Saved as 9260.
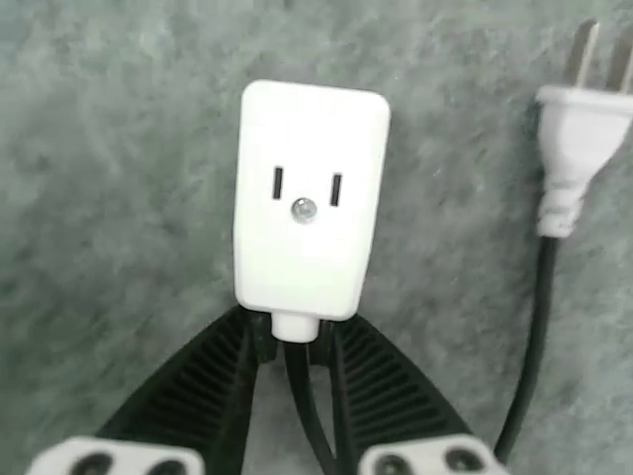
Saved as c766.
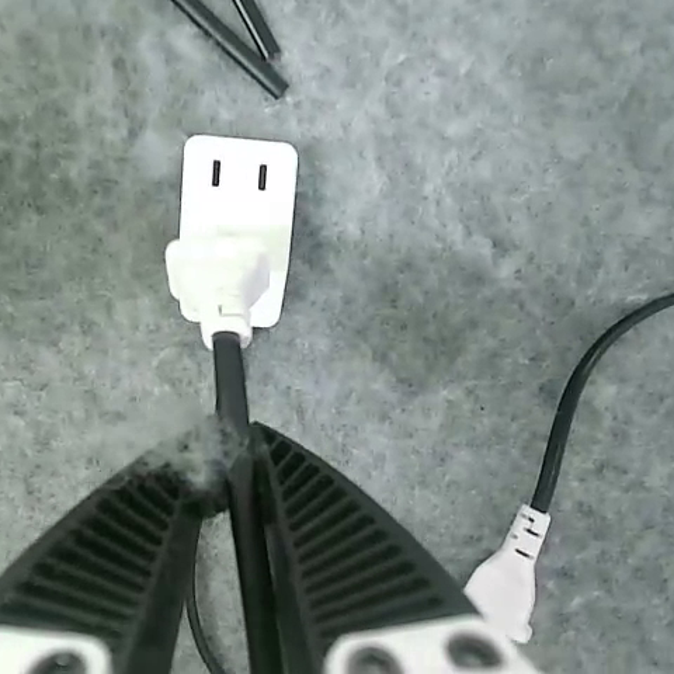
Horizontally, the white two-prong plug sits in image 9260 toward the right.
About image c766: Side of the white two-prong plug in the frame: left.
